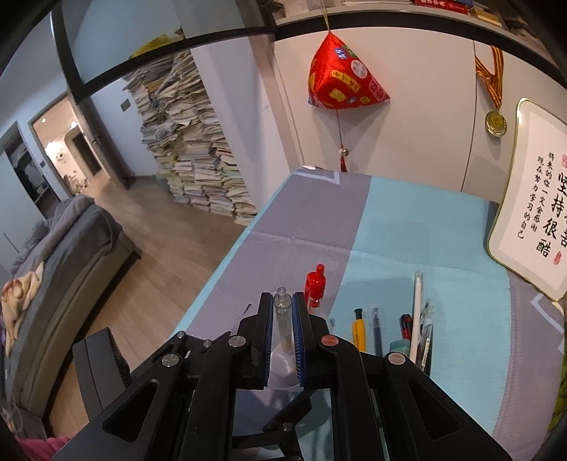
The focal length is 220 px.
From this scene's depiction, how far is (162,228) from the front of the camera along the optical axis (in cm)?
142.7

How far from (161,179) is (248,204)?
1.059 m

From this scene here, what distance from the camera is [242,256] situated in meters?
0.329

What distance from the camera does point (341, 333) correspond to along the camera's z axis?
21.4 centimetres

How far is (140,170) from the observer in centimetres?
231.7

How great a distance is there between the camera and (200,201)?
136.1cm

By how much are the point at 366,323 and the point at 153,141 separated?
1.466 metres

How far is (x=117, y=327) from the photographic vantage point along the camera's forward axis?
88.6 cm

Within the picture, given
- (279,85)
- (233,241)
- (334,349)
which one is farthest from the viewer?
(233,241)

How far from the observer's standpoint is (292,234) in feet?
1.099

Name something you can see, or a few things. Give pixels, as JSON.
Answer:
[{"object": "clear-barrelled pen", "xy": [282, 316]}]

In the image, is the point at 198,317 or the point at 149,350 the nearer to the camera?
the point at 198,317

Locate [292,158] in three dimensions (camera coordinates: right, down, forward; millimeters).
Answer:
(29, -238, 690)

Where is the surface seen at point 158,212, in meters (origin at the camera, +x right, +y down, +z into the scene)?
(-1.048, -0.163, 1.615)

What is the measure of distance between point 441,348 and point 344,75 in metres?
0.471

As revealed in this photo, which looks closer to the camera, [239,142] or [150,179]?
[239,142]

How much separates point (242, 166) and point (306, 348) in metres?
0.789

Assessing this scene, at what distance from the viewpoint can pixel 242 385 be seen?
0.204ft
